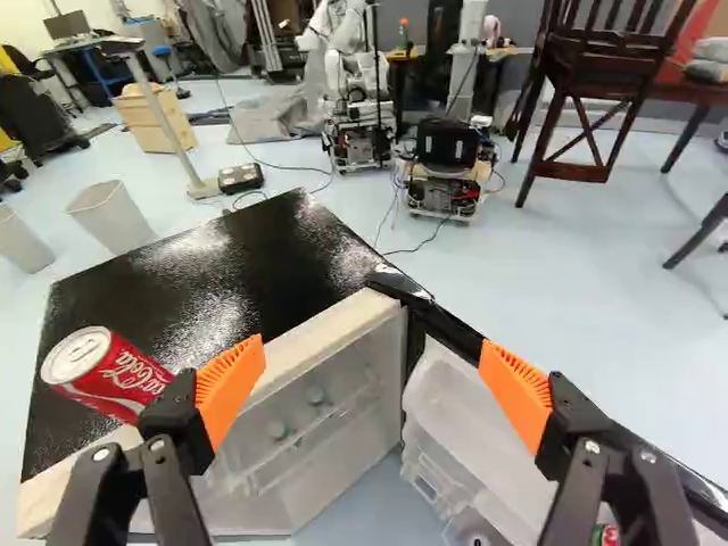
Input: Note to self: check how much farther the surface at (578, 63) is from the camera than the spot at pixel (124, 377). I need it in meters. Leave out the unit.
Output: 1.03
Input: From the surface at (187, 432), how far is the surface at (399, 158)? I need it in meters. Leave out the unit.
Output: 1.73
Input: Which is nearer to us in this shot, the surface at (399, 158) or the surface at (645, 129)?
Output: surface at (399, 158)
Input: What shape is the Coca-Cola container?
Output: A cylinder
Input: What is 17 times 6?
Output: 102
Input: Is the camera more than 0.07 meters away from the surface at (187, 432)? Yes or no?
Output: Yes
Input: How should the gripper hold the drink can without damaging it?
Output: Close the fingers gently around the middle of its sides so the thin metal doesn't dent.
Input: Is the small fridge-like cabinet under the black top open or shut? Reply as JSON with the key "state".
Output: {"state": "open"}
